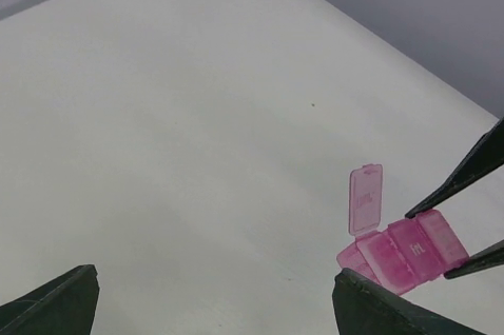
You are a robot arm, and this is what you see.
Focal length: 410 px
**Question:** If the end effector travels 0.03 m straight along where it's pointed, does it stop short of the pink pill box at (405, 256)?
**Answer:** yes

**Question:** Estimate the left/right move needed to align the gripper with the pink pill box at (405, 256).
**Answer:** Approximately 0.114 m to the right.

